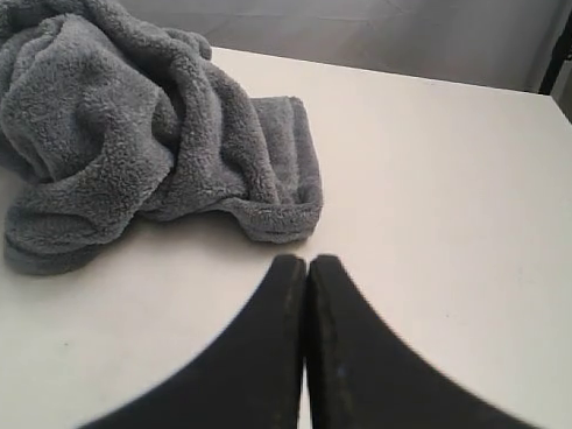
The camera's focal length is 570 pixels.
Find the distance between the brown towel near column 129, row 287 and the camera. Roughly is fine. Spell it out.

can't see any brown towel

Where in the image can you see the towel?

column 114, row 118

